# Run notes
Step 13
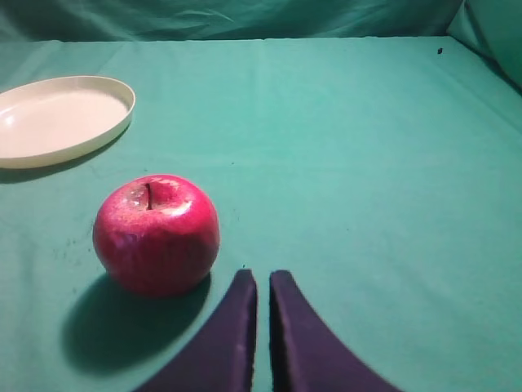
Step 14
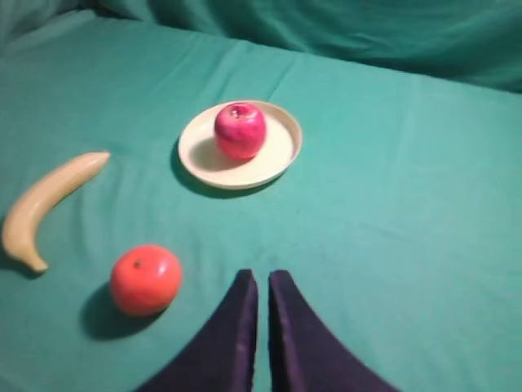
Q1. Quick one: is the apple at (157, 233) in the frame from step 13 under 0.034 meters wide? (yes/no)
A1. no

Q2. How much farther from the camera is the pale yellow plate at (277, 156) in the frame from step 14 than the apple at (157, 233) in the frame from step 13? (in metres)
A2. 0.387 meters

